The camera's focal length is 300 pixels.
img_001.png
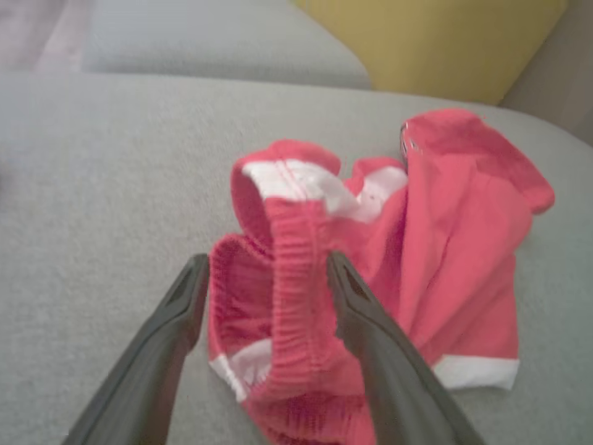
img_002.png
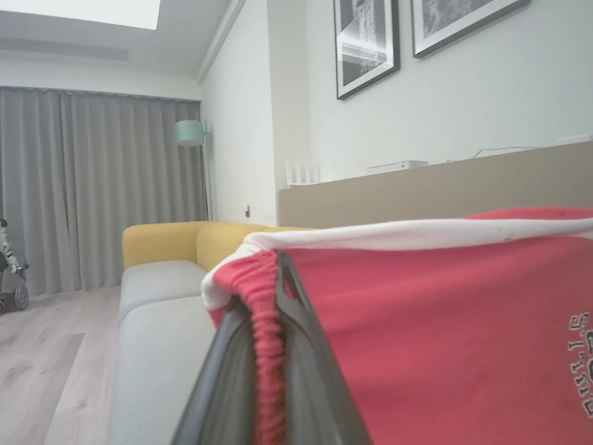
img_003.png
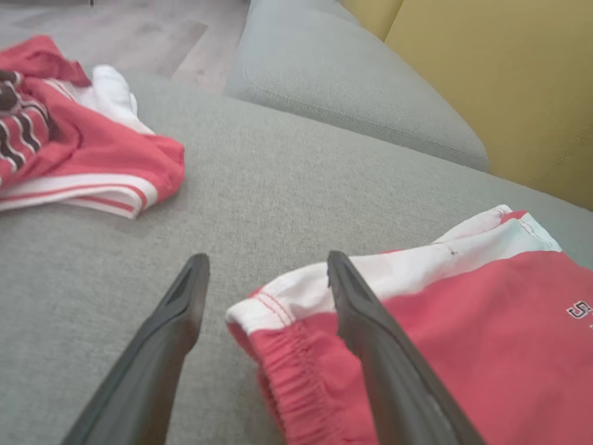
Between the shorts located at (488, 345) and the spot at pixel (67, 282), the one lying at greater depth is the shorts located at (488, 345).
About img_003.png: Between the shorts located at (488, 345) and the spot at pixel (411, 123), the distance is 521 mm.
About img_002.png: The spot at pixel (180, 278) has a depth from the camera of 1852 mm.
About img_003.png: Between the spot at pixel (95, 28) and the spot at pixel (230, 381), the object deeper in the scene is the spot at pixel (95, 28).
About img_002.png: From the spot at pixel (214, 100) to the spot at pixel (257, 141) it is 1281 mm.
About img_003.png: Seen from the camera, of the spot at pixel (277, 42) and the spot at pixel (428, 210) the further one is the spot at pixel (277, 42).
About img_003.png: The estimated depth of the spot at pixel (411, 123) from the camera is 604 mm.
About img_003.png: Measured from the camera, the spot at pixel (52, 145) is 172 mm away.
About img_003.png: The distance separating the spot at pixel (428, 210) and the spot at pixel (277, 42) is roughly 588 mm.
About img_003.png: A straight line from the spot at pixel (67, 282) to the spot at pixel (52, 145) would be 94 mm long.
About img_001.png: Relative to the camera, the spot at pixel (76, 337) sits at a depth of 129 mm.
